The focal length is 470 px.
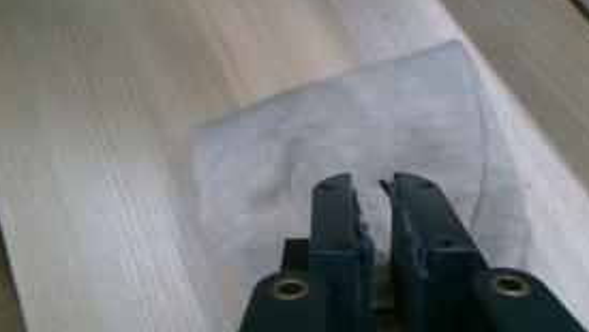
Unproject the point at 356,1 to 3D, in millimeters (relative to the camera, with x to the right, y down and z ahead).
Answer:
(25, -65, 183)

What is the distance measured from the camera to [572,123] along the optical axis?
0.506 ft

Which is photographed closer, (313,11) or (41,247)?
(41,247)

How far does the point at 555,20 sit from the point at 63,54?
18.8 centimetres

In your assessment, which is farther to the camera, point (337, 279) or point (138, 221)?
point (138, 221)

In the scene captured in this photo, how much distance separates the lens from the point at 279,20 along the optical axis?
0.18 m

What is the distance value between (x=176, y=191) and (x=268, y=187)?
0.05m

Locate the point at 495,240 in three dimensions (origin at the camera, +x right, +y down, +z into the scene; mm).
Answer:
(55, 21, 123)

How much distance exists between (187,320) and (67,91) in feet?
0.32

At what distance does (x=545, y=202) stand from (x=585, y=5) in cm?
8.1

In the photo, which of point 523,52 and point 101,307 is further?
point 523,52

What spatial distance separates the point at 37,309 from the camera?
0.15 meters

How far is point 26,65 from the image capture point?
7.23 inches

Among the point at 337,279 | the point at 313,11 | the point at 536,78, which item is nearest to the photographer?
the point at 337,279

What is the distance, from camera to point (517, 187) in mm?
141

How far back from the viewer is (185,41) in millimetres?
182

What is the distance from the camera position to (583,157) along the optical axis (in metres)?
0.15

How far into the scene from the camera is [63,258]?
0.15 m

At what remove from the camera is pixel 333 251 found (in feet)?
0.23

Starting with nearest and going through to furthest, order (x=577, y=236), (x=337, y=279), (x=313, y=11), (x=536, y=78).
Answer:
(x=337, y=279)
(x=577, y=236)
(x=536, y=78)
(x=313, y=11)

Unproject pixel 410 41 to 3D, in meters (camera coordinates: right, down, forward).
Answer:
(0.044, -0.047, 0.173)

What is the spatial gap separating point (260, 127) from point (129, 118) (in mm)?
54

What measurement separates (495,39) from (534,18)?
0.02 metres
